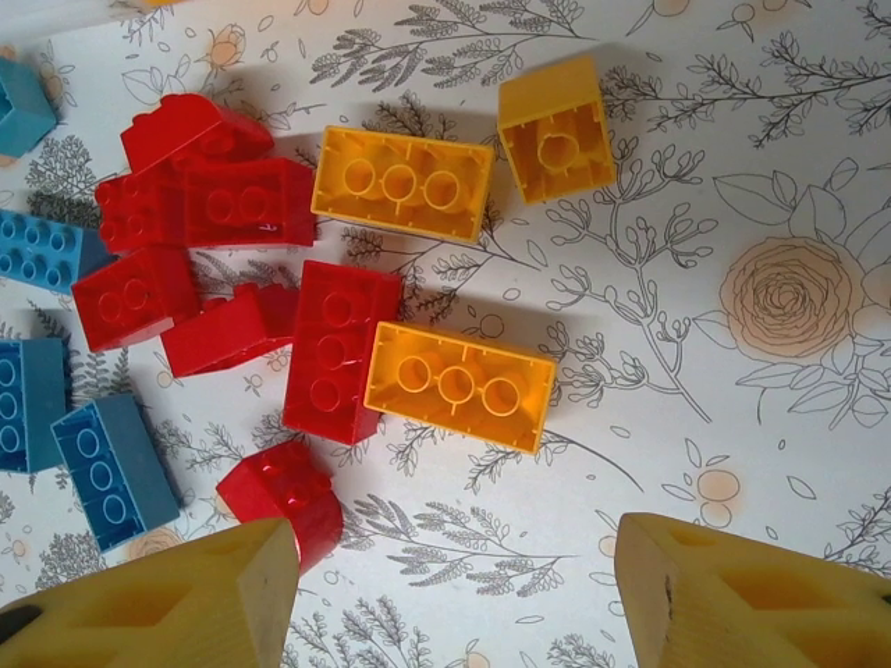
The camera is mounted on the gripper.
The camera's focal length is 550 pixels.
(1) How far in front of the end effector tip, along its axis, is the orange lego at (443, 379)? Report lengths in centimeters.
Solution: 9 cm
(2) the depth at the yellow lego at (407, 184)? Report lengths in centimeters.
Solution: 19 cm
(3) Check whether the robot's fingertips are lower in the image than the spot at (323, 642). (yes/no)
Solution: no
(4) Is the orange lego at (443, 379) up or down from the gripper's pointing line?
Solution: down
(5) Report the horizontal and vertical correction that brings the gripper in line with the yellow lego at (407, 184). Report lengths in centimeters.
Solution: left 2 cm; up 4 cm
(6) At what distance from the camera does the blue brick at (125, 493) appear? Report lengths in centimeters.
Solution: 24 cm
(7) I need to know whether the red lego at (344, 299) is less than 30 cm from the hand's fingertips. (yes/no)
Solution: yes
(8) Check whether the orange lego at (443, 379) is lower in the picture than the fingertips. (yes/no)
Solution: no
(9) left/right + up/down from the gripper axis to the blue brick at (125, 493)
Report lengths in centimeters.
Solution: left 15 cm; down 10 cm
